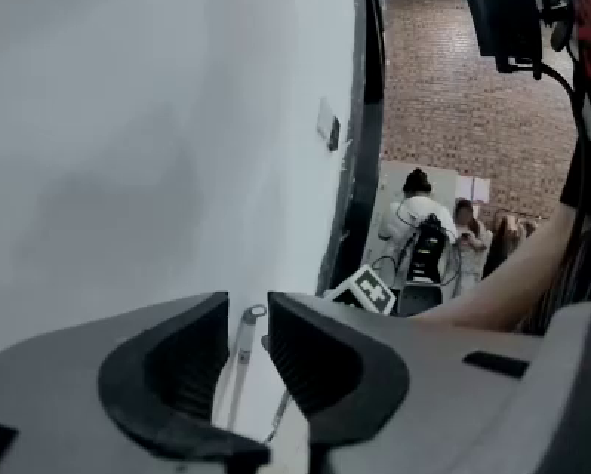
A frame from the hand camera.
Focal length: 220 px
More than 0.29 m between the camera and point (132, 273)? Nope
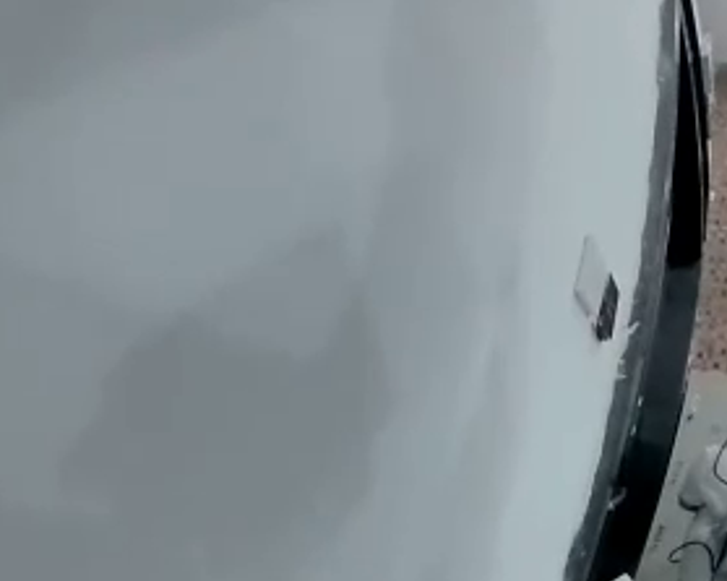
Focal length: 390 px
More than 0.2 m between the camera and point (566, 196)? Yep
